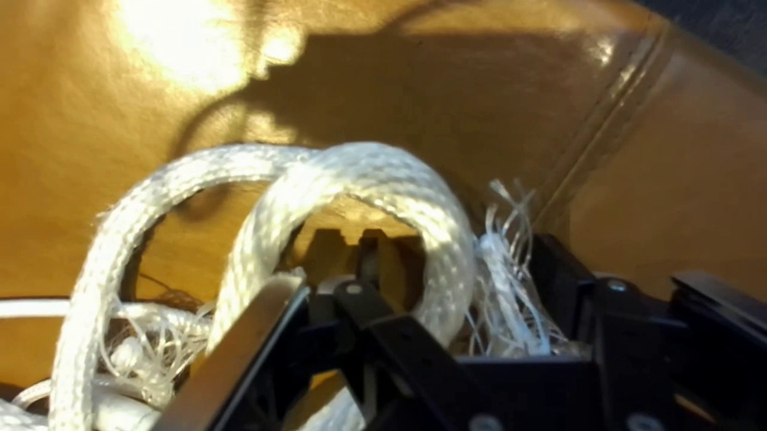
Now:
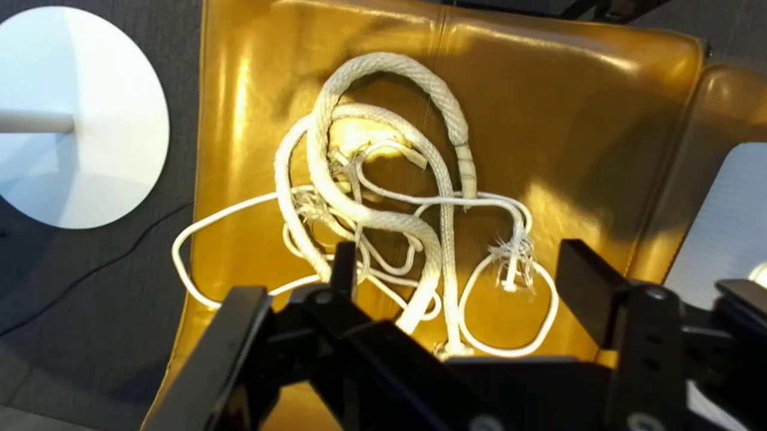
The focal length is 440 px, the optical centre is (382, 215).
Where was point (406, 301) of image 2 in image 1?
out of view
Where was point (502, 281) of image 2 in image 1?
out of view
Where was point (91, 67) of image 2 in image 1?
out of view
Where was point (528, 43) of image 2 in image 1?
out of view
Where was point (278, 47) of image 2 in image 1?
out of view
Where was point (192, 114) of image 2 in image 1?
hidden
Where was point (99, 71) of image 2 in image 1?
out of view
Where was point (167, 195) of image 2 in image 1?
hidden
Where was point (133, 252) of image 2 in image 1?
hidden
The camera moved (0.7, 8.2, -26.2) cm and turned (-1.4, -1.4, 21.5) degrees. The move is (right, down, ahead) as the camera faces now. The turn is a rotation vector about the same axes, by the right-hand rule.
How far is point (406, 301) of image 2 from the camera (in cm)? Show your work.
In image 1: out of view, so can't triangulate
Depth: about 45.4 cm
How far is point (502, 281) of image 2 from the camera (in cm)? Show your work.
In image 1: out of view, so can't triangulate
Depth: about 43.9 cm
